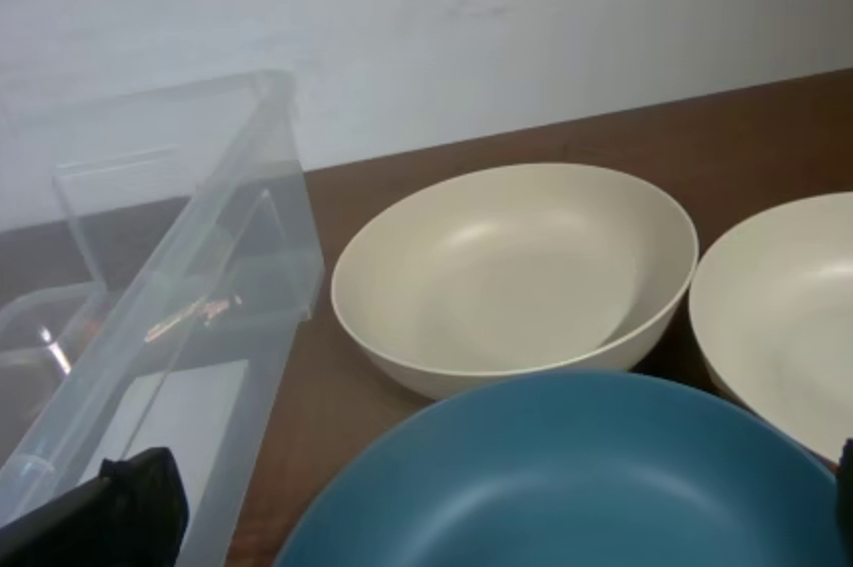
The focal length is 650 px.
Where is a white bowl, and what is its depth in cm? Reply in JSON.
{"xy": [514, 276], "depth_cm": 42.4}
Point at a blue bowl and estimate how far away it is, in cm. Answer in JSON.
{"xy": [576, 488], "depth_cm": 27.3}
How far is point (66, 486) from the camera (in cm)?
16.8
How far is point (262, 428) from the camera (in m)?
0.341
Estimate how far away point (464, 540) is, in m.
0.264
